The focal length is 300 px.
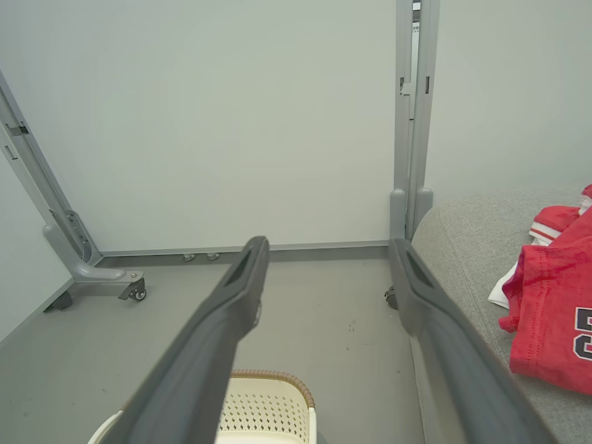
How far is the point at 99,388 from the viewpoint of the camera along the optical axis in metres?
0.690

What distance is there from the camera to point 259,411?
51.6 centimetres

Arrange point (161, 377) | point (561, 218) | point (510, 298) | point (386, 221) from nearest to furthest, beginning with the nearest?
point (161, 377) < point (510, 298) < point (561, 218) < point (386, 221)

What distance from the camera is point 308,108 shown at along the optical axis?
74.7 centimetres

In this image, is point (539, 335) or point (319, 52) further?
point (319, 52)

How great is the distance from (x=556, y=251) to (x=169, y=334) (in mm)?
849

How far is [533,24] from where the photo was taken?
58.7 centimetres

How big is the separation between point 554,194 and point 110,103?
3.253 ft

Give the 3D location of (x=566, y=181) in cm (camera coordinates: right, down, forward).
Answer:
(69.8, -10.7, 71.4)

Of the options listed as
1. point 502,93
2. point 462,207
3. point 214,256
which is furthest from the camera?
point 214,256

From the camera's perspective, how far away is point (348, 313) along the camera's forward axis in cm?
77.5

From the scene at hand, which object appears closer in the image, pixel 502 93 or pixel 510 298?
pixel 510 298

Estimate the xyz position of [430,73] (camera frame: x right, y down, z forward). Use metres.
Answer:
(0.300, -0.331, 0.666)

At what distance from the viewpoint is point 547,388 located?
0.678 feet

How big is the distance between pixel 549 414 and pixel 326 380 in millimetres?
488

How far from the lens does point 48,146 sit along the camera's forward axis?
0.909 meters

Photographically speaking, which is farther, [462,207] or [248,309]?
[462,207]

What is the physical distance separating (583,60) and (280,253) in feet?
3.066

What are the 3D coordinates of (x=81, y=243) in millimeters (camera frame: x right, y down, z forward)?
(-717, 74, 1040)

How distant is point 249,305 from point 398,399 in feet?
2.009

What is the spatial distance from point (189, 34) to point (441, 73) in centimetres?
56.9

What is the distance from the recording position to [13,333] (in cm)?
76.4

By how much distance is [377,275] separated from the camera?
88.3cm
